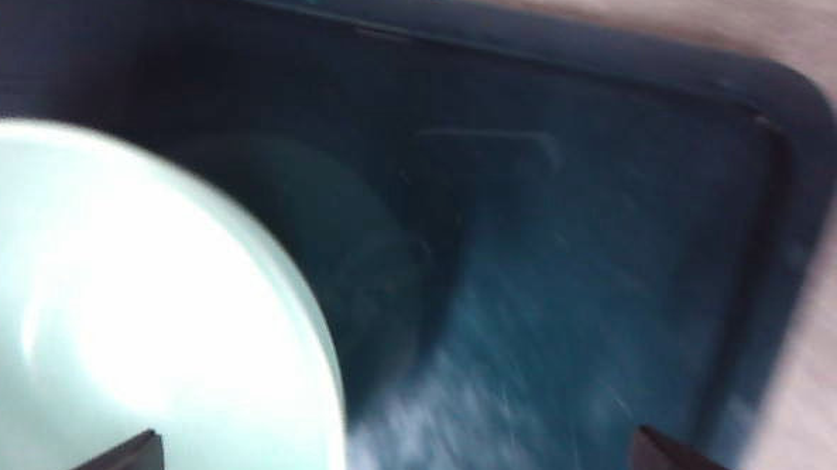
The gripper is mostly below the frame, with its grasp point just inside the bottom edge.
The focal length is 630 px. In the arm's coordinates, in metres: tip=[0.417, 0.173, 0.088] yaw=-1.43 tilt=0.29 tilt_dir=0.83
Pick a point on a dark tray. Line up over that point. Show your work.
Dark tray: pixel (549, 223)
Going straight down, the gripper lands at: (433, 378)
Error right in the image ≈ 0.028 m
Error up in the image ≈ 0.042 m
Image right, in the arm's axes = (cos(yaw), sin(yaw)) = (cos(-1.43), sin(-1.43)) = (0.140, -0.990)
Image up, in the arm's axes = (-sin(yaw), cos(yaw)) = (0.990, 0.140)
Move = error right × image right + error up × image up = 0.028 × (0.140, -0.990) + 0.042 × (0.990, 0.140) = (0.045, -0.022) m
Goal = tip + move = (0.417, 0.173) + (0.045, -0.022) = (0.462, 0.151) m
Distance to move = √(0.045² + (-0.022)²) = 0.050 m
Lined up before moving (within 0.02 m)? 0.050 ≥ 0.02, so no
